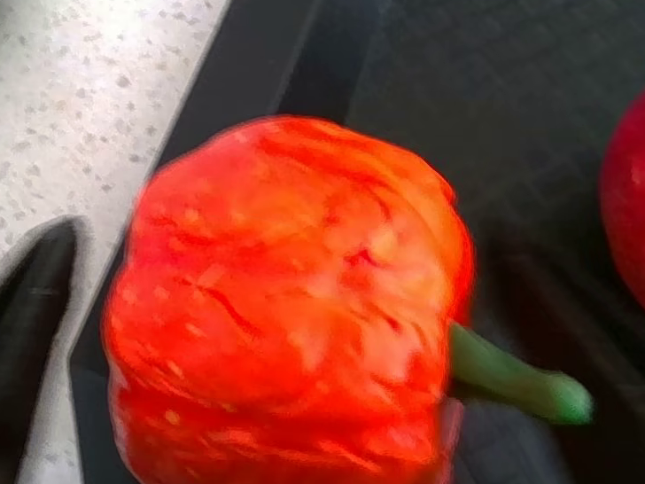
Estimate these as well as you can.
### what is distance of the orange-red fruit @ [281, 330] to the camera
Report lengths in millimeters.
82

### Depth reading at the black mat @ [520, 45] in millimeters?
197

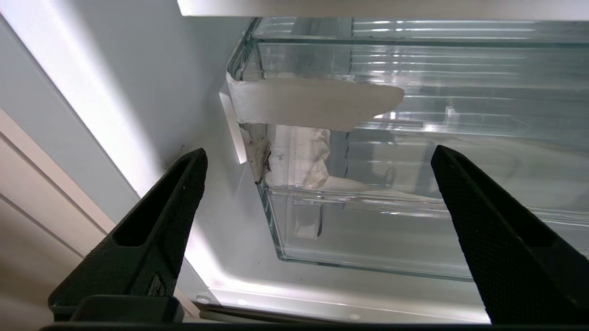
### what is distance of pixel [88, 241] to the camera
Report lengths in millimeters.
230

### Depth reading at pixel [144, 89] in millimeters?
108

